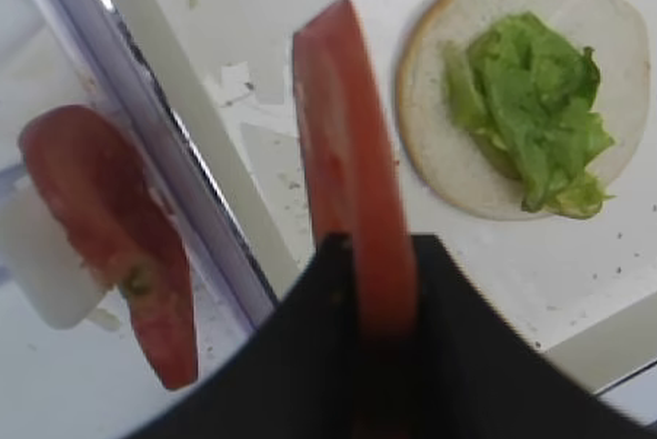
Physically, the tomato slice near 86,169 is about 7.6 cm in length.
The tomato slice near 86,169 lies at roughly 19.3 cm from the camera.
